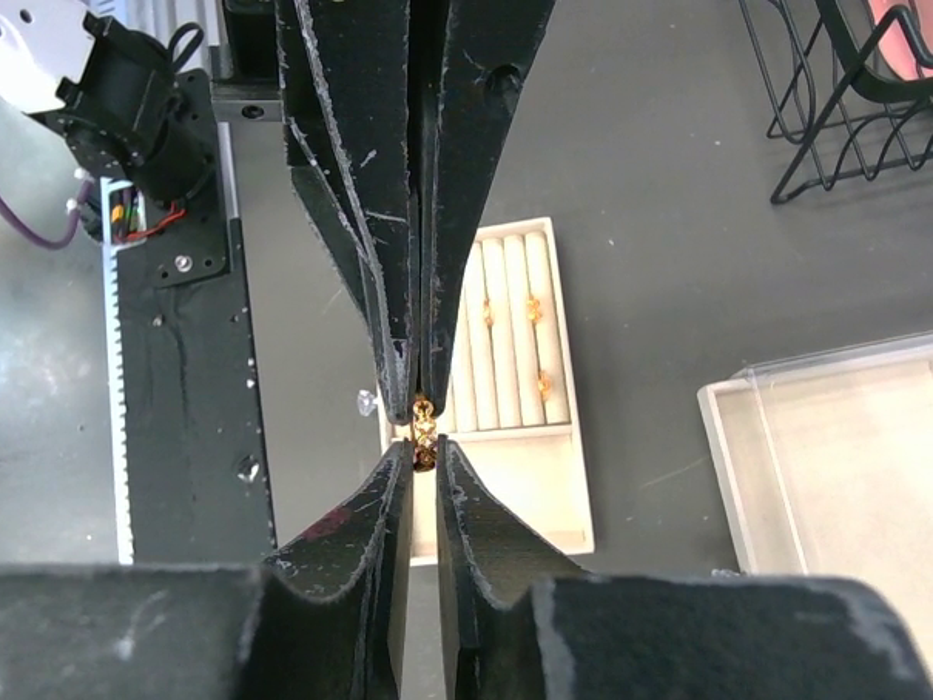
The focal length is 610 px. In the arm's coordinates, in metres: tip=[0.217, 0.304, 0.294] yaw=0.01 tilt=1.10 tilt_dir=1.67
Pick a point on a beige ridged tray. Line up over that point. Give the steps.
Beige ridged tray: pixel (520, 449)
Where the gripper would land: (498, 493)
Error right in the picture ~ 0.015 m
Error up in the picture ~ 0.030 m
Picture right, in the arm's axes = (cos(yaw), sin(yaw)) = (cos(0.01), sin(0.01)) = (1.000, 0.010)
Picture up, in the arm's axes = (-sin(yaw), cos(yaw)) = (-0.010, 1.000)
Move = error right * picture right + error up * picture up = 0.015 * (1.000, 0.010) + 0.030 * (-0.010, 1.000) = (0.015, 0.030) m
Target = tip + move = (0.217, 0.304) + (0.015, 0.030) = (0.232, 0.334) m
Length of the move = sqrt(0.015**2 + 0.030**2) = 0.034 m
Lined up before the move (within 0.02 m)? 0.034 >= 0.02, so no
